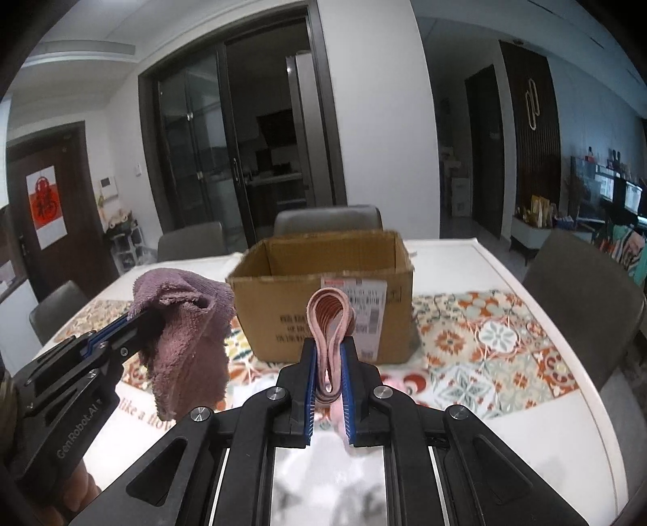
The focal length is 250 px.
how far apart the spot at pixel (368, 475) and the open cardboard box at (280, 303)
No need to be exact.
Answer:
0.23 meters
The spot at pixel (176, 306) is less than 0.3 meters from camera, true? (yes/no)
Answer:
Yes
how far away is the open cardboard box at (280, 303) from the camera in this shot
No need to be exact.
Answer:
0.30 meters
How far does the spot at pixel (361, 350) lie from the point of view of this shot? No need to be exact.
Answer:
0.32 meters
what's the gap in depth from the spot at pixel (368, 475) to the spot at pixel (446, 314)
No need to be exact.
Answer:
0.21 meters
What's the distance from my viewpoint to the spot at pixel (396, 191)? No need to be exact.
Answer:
1.41 meters
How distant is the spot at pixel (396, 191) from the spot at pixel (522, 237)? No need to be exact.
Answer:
1.48 meters
